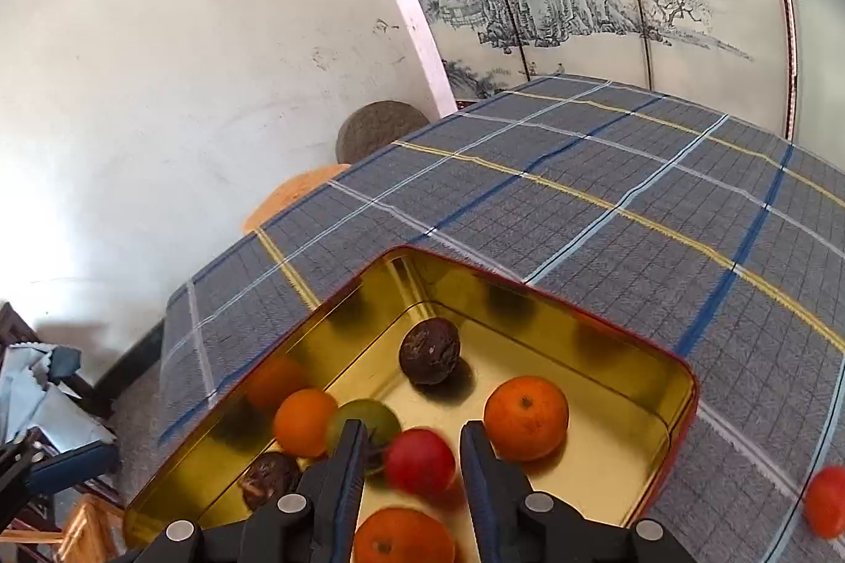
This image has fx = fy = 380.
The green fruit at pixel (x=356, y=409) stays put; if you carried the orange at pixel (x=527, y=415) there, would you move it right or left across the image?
Left
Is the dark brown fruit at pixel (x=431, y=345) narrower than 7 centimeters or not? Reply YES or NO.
YES
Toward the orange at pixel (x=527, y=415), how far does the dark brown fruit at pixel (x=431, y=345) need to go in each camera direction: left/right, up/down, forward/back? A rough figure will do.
4 centimeters right; 3 centimeters down; 4 centimeters back
